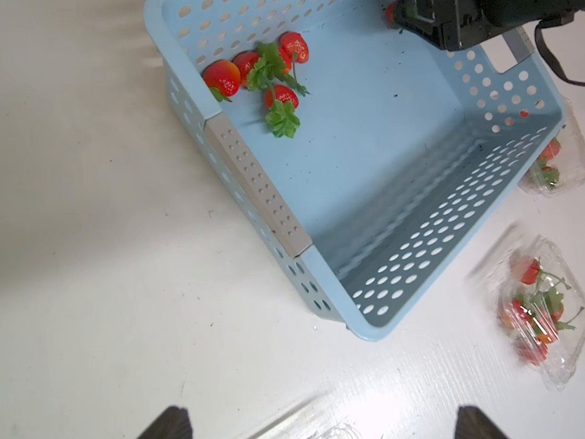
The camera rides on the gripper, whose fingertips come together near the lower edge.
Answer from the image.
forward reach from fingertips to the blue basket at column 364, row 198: 22 cm.
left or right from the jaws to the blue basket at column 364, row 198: Right.
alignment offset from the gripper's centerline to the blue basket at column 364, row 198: 4 cm to the right, 3 cm down.
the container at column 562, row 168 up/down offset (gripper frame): 3 cm down.
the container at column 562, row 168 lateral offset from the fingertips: 26 cm to the right.
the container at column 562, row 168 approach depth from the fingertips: 30 cm.
